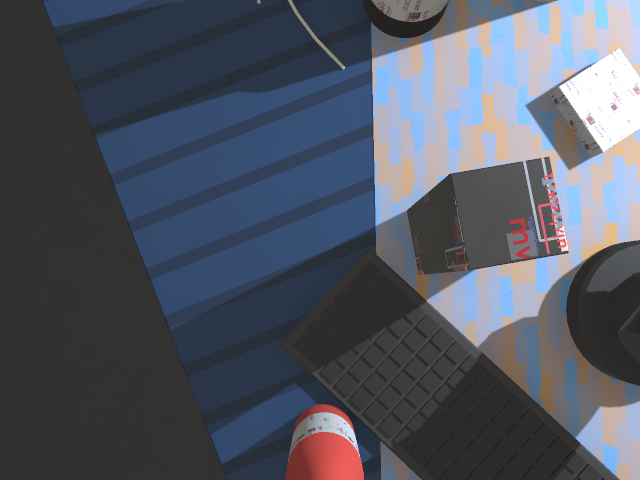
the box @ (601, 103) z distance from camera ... 60.4 centimeters
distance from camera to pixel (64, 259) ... 123.7 centimeters
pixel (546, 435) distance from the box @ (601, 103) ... 32.7 centimeters
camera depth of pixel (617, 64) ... 60.7 centimeters
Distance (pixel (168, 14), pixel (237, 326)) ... 32.9 centimeters
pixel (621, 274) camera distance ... 58.4 centimeters
